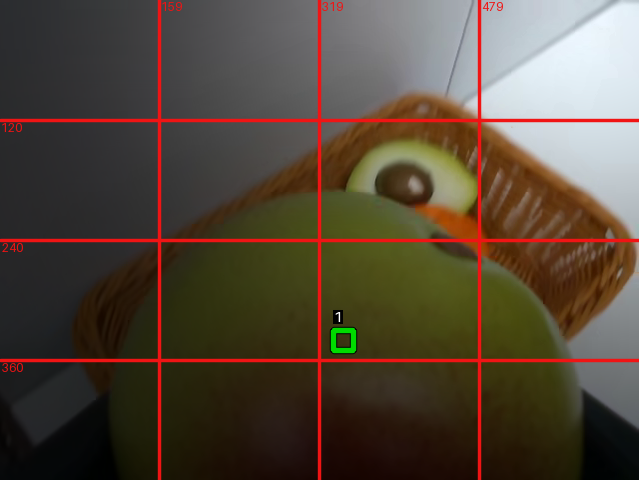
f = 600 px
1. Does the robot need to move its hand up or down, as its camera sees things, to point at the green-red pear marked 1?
Up.
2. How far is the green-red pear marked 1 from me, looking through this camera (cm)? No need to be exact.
~8 cm.
